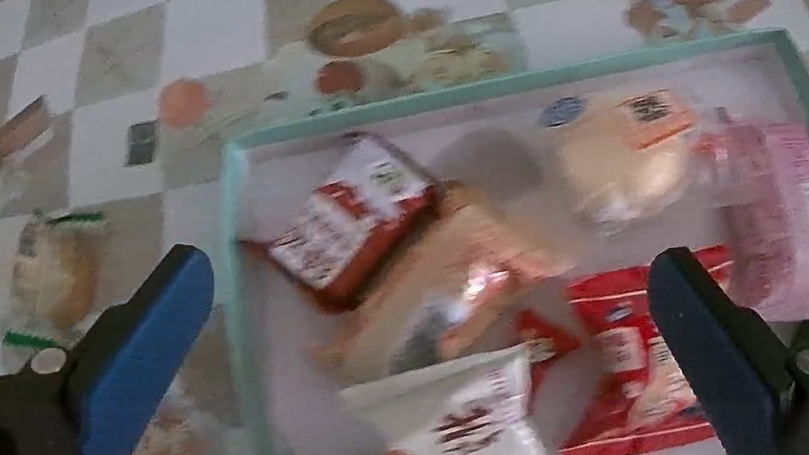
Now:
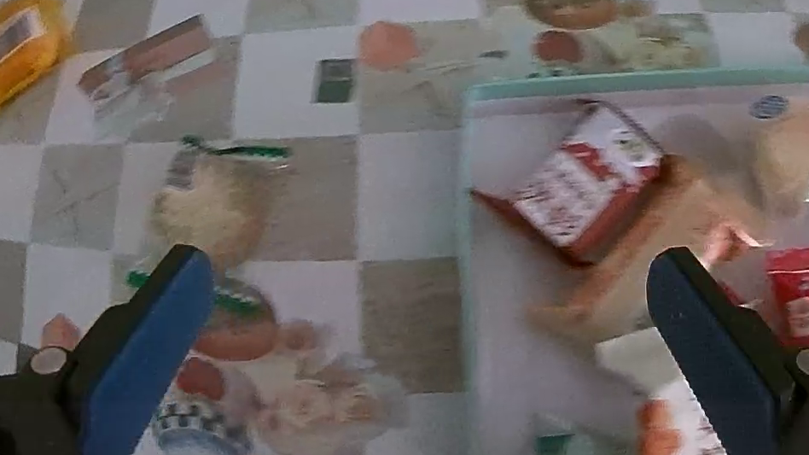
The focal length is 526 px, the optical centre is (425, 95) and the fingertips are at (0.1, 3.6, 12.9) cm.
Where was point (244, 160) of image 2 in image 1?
[71, 227]
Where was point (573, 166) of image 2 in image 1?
[327, 207]
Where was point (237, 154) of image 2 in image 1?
[67, 222]
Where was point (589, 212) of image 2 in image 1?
[345, 253]
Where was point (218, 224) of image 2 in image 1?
[55, 286]
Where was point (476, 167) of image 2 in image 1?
[250, 215]
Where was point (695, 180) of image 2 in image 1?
[466, 208]
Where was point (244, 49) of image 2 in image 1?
[75, 122]
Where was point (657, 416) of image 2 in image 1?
out of view
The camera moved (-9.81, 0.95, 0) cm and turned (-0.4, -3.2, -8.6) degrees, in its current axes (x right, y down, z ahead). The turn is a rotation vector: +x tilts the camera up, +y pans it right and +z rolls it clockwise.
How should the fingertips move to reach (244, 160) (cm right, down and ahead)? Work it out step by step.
In image 1: (71, 227)
Lens distortion: too large to triangulate
Depth ≈ 25.1 cm
Right of the camera ≈ -9.1 cm
Down from the camera ≈ 3.3 cm
From the fingertips = (right, down, depth) - fingertips = (-9.1, 3.3, 25.1) - (0.1, 3.6, 12.9) = (-9.2, -0.3, 12.2) cm
Is that point where the fingertips would close? no
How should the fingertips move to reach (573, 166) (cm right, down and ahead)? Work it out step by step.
In image 1: (327, 207)
Lens distortion: small
With the camera's turn undone = (327, 207) rotated by (0.4, 3.2, 8.6) degrees = (342, 189)
Disparity in x = 342 - 573 = -231 px
Pixels from centre = 342 - 425 = -83 px
Depth = (focal length * move right - pixels from centre * move ahead) / disparity = (526 * (-9.81) - (-83) * 0) / (-231) = (-5160.06 - 0) / (-231) = -5160.06 / (-231) = 22.3 cm
Right of the camera ≈ 6.5 cm
Down from the camera ≈ 3.1 cm
From the fingertips = (right, down, depth) - fingertips = (6.5, 3.1, 22.3) - (0.1, 3.6, 12.9) = (6.4, -0.5, 9.4) cm
Is that point where the fingertips would close? no
